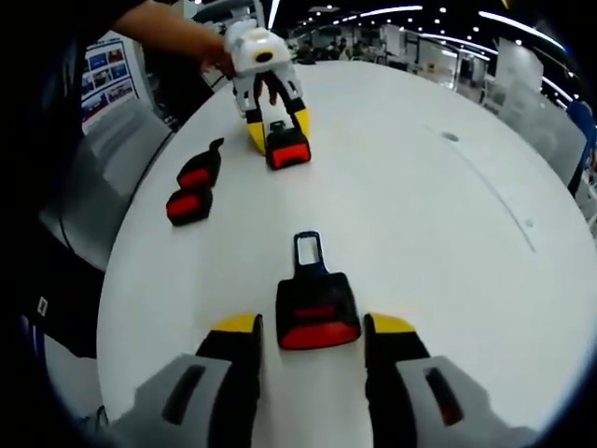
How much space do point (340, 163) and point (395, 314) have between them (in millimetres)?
178

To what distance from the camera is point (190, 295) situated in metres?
0.145

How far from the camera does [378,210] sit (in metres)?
0.179

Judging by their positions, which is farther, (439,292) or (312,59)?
(312,59)

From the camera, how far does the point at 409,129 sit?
0.282 metres

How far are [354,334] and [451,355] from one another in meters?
0.087

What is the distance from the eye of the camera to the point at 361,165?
0.732 feet

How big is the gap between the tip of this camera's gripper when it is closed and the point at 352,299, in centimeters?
3.5

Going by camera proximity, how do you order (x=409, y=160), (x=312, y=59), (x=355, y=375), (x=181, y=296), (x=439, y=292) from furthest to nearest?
1. (x=312, y=59)
2. (x=409, y=160)
3. (x=181, y=296)
4. (x=439, y=292)
5. (x=355, y=375)

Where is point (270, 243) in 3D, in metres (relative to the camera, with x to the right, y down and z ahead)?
(-0.030, 0.013, 0.170)

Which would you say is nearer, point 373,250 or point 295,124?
point 373,250

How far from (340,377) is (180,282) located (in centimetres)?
15.7

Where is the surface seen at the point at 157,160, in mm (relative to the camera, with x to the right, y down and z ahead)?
(-341, -158, 340)

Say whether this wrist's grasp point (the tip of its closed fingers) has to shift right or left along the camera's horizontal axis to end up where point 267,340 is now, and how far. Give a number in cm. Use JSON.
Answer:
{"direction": "left", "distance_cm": 3.1}

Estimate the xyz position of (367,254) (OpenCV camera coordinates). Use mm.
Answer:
(51, 21, 154)

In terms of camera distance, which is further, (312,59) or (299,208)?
(312,59)

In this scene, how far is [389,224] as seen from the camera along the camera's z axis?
0.553 feet

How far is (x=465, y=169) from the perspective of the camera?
209mm

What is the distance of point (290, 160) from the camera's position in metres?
0.221

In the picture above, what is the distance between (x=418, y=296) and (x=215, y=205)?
219 millimetres

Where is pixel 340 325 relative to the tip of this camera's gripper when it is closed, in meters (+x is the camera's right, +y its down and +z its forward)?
(0.016, -0.008, -0.026)

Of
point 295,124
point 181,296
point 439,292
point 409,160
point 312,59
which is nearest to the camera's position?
point 439,292

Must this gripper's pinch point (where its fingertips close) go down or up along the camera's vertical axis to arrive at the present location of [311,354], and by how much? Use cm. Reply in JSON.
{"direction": "down", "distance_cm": 2.2}

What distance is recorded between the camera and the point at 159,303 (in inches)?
5.54

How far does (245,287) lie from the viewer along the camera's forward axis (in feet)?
0.481

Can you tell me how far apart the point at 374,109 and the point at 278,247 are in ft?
1.187

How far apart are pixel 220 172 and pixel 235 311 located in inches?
7.61
